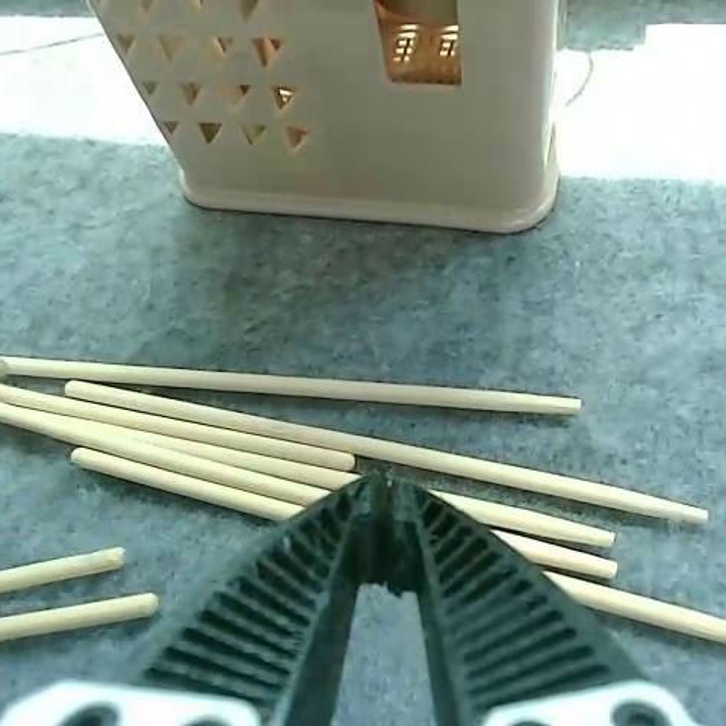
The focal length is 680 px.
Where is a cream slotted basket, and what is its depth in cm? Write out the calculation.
Position in the image: (353, 109)
Endpoints: (153, 115), (551, 115)
Apparent size = 551 - 153 = 398 px
Real size ≈ 13.1 cm
Distance from the camera = focal length × real size / apparent size = 680 × 13.1 / 398 = 22.4 cm
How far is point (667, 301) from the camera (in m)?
0.22
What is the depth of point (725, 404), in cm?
19.6
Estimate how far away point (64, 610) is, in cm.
17.5
